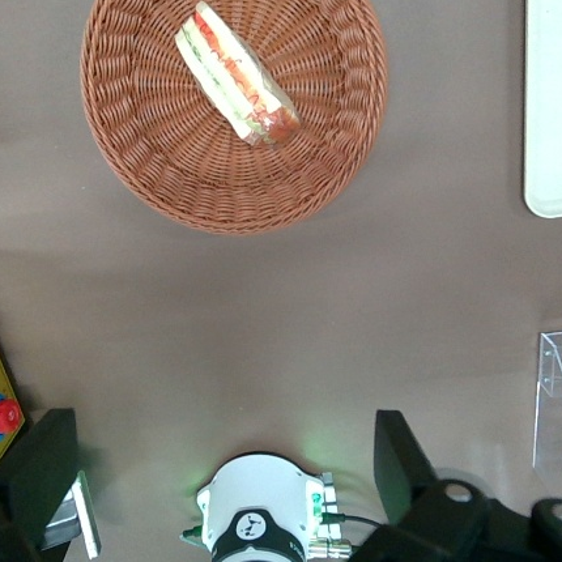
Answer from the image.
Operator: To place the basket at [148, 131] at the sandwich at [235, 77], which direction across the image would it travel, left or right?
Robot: Right.
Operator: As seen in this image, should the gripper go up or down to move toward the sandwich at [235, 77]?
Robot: Up.
